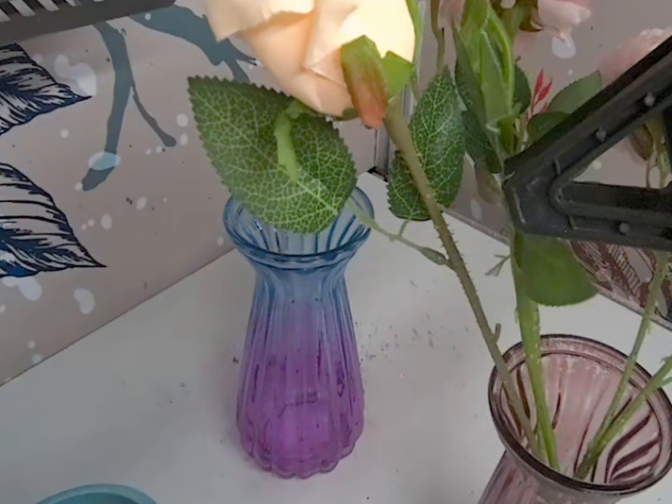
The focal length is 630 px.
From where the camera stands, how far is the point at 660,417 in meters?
0.318

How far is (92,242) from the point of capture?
65.1 centimetres

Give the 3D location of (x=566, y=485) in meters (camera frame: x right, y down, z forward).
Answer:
(0.110, 0.102, 0.292)

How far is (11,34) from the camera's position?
367 mm

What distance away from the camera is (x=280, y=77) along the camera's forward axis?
16.5cm

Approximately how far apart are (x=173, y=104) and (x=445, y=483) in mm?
426

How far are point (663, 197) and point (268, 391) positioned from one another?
1.193ft

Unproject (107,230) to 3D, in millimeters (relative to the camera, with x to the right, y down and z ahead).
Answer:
(-220, -21, 657)

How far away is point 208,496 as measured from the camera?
52.8cm

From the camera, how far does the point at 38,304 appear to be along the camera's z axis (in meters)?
0.634

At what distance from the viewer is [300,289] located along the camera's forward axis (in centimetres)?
42.7

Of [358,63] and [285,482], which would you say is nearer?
[358,63]

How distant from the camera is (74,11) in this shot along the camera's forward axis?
1.258 feet

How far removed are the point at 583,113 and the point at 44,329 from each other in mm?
593

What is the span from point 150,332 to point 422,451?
29.4cm

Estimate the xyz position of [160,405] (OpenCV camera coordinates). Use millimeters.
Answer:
(-152, 127, 597)

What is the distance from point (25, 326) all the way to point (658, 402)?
0.550 metres

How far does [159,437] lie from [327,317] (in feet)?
0.684

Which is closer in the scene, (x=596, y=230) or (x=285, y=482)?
(x=596, y=230)

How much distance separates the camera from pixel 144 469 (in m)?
0.546
